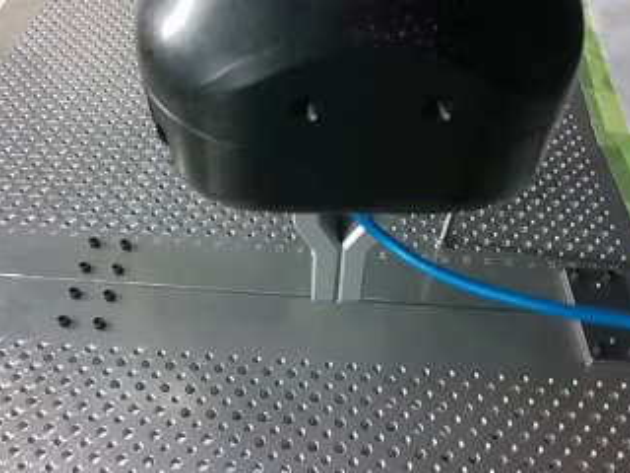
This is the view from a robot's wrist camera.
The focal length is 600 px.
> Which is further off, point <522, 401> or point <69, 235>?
point <69, 235>
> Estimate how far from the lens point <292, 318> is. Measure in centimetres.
52.3
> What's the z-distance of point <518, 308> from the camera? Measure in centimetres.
54.3
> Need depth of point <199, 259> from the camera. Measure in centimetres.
56.2
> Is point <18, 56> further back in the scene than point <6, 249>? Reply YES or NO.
YES.
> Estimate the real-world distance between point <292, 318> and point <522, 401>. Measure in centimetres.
19.9
